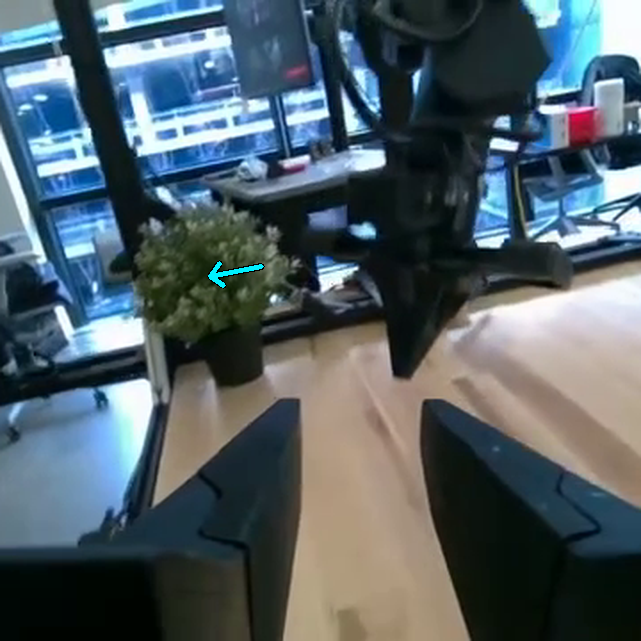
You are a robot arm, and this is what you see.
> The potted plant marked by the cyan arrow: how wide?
15.2 cm
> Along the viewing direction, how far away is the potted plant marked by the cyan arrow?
63.9 cm
